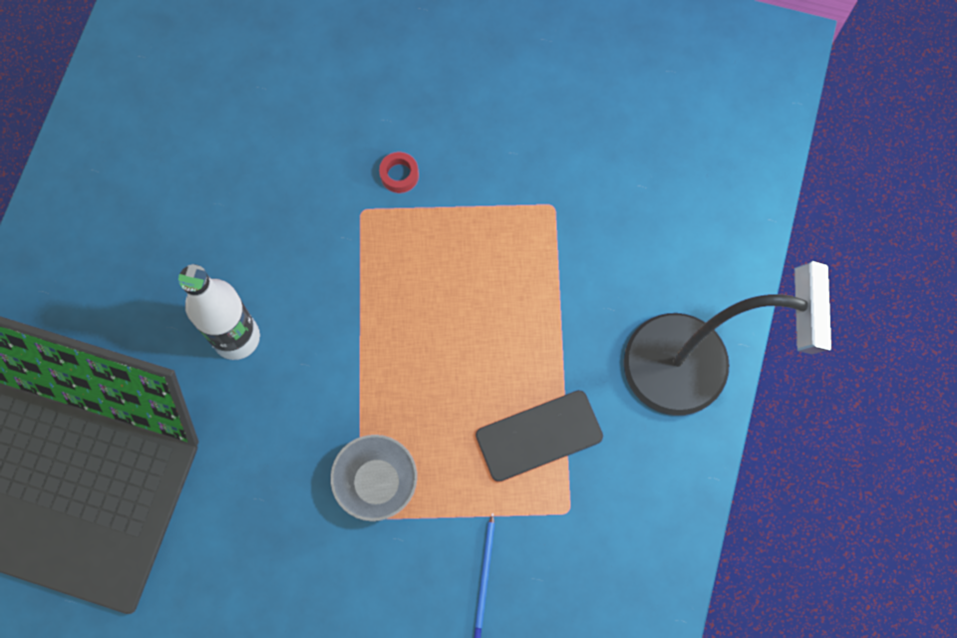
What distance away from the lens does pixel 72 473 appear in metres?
1.394

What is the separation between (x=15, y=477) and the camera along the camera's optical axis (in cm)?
139.2

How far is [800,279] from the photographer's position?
1.202m

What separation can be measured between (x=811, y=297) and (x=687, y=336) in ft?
0.888

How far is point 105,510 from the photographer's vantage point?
54.41 inches

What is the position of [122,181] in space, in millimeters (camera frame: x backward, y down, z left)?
(-1516, -179, 466)

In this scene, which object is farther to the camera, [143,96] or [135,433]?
[143,96]

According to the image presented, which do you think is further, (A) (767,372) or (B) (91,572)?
(A) (767,372)

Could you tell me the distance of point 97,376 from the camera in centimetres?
130.1

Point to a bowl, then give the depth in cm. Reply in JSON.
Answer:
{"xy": [374, 478], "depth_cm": 140.2}

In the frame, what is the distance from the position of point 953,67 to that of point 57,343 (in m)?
1.918

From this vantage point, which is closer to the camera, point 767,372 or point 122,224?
point 122,224

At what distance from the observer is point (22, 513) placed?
138.1 centimetres

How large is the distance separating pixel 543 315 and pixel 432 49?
1.327 ft

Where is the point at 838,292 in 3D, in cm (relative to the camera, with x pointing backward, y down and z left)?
(-225.7, -5.1, -70.2)

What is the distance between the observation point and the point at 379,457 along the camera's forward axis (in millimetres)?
1406

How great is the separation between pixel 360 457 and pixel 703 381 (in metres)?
0.429

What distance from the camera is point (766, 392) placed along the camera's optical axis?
2200 millimetres
